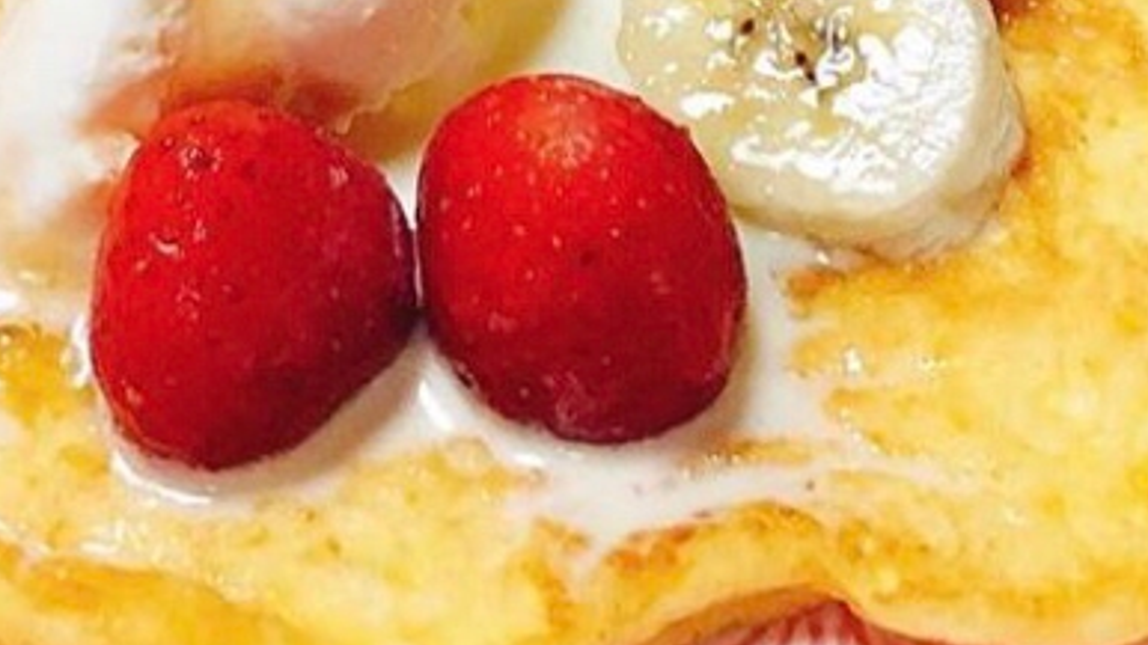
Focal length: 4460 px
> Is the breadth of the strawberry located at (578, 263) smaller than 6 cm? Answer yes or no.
Yes.
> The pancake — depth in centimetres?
37.8
